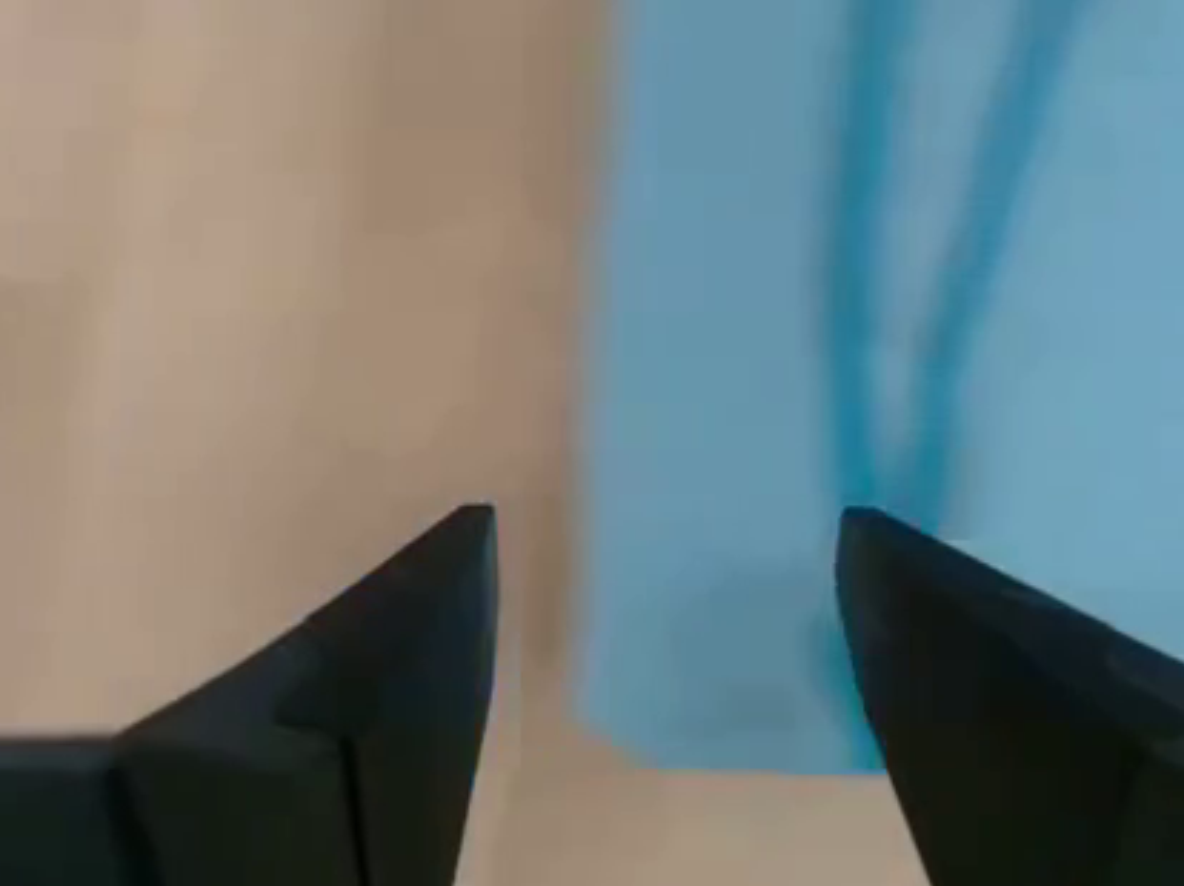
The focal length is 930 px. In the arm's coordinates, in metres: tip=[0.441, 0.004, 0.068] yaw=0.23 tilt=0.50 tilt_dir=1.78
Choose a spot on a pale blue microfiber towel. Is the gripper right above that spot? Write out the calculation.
Pale blue microfiber towel: at (1122, 361)
Going straight down, the gripper lands at: (621, 564)
Gap right in the picture ≈ 0.103 m
Gap up in the picture ≈ 0.041 m
Picture right, in the arm's axes = (cos(yaw), sin(yaw)) = (cos(0.23), sin(0.23)) = (0.974, 0.228)
Picture up, in the arm's axes = (-sin(yaw), cos(yaw)) = (-0.228, 0.974)
Move = gap right * picture right + gap up * picture up = 0.103 * (0.974, 0.228) + 0.041 * (-0.228, 0.974) = (0.091, 0.063) m
New position = tip + move = (0.441, 0.004) + (0.091, 0.063) = (0.532, 0.067) m
Distance to move = sqrt(0.091^2 + 0.063^2) = 0.111 m
Lined up (within 0.02 m)? 0.111 >= 0.02, so no
